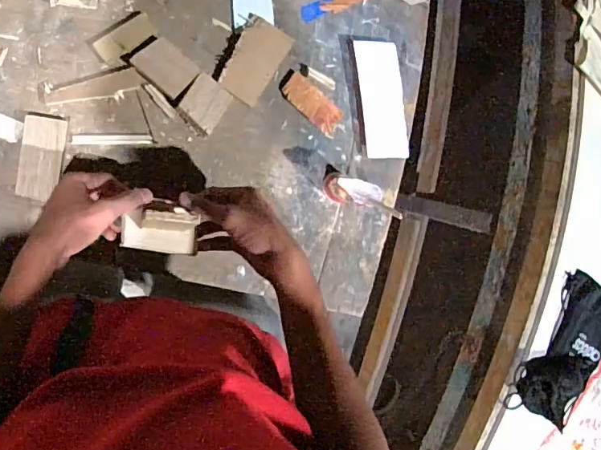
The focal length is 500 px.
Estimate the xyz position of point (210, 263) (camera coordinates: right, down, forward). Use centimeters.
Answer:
(-11.5, 4.9, 62.7)

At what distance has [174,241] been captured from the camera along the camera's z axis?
1.699ft

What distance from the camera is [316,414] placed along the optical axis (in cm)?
43.4

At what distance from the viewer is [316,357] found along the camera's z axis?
0.456m

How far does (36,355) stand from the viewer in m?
0.350

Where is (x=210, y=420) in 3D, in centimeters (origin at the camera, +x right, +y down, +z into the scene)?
(-5.8, 13.4, 31.8)

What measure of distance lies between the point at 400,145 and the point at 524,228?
499mm

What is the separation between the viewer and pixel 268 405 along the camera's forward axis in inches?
15.40

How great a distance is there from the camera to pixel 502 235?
1091 mm

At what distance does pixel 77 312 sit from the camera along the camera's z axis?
442 millimetres

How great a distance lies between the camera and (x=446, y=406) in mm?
1108

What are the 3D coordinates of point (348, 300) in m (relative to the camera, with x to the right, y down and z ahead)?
(0.072, 0.107, 0.720)

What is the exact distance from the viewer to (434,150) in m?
1.423
